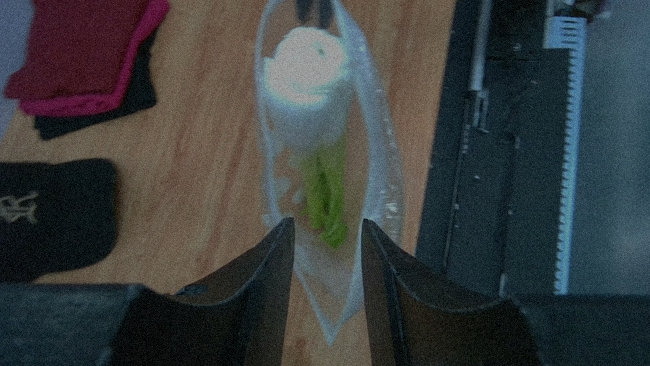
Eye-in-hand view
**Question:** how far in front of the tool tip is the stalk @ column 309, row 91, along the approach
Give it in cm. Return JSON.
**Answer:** {"value_cm": 6.2}

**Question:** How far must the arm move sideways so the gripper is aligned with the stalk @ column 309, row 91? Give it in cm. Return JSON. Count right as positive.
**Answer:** {"right_cm": -1.0}

